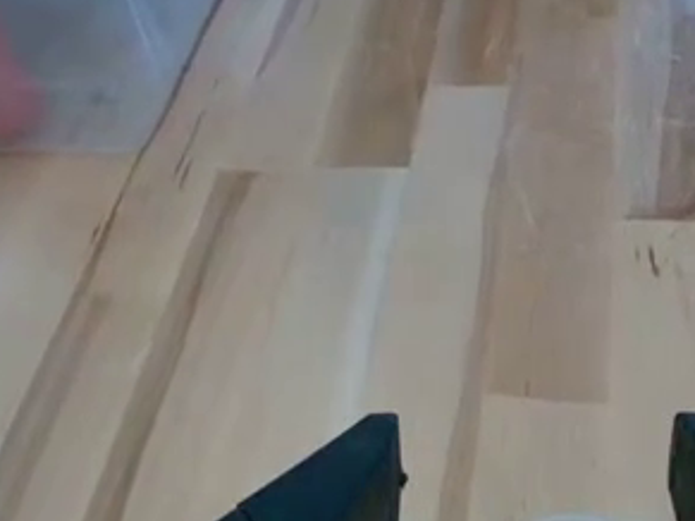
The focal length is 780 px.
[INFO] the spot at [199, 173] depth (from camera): 36.8 centimeters
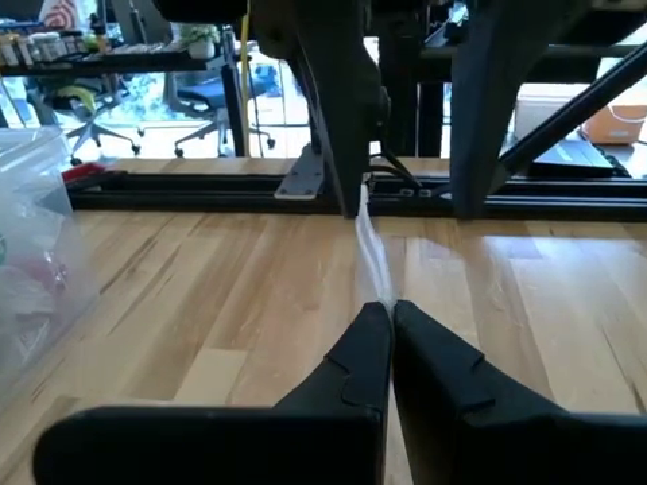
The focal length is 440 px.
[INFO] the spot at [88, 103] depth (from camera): 302.3 centimeters
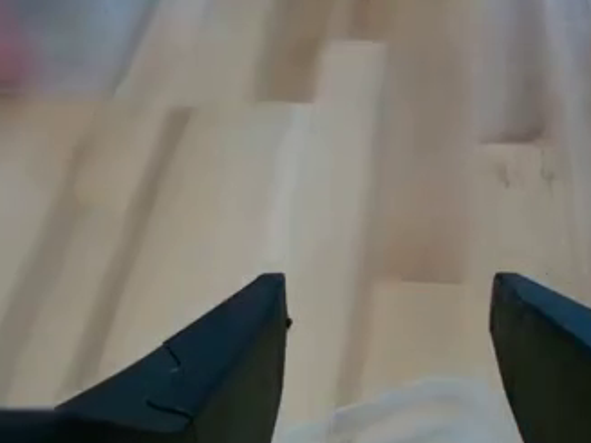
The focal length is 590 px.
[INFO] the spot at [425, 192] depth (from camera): 28.8 centimeters
